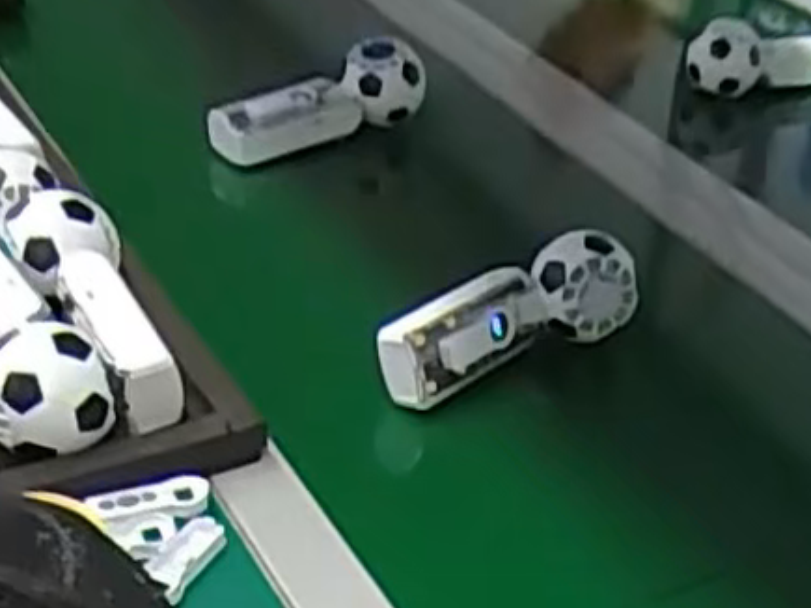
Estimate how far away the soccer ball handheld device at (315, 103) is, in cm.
91.2
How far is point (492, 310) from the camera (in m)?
0.680
